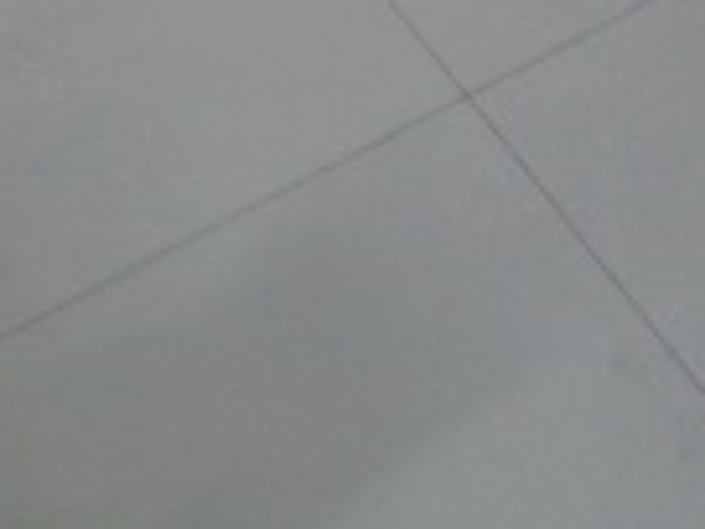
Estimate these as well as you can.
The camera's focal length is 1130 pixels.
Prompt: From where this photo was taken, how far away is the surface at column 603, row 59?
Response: 23.0 cm

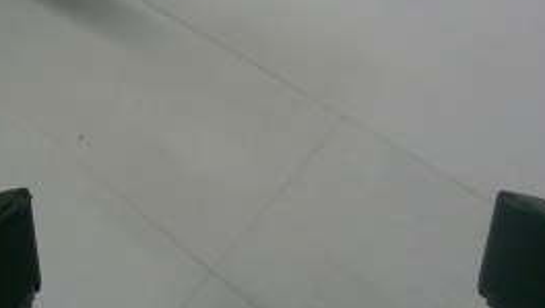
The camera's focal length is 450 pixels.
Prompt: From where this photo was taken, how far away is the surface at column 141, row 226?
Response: 18.4 cm

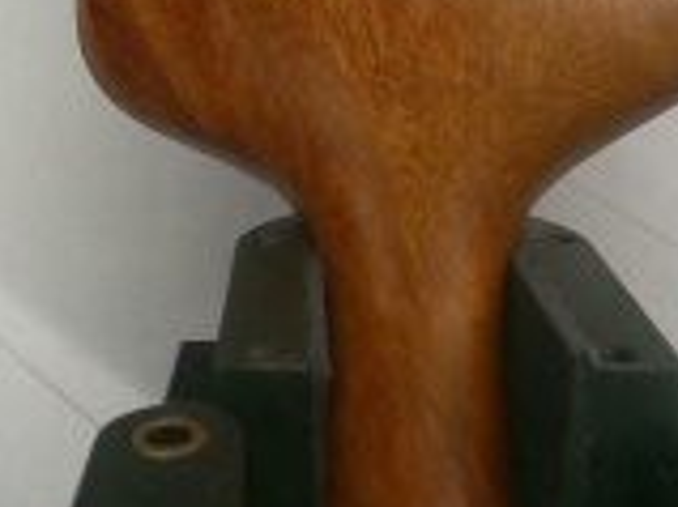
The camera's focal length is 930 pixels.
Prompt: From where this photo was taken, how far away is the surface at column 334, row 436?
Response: 8.7 cm

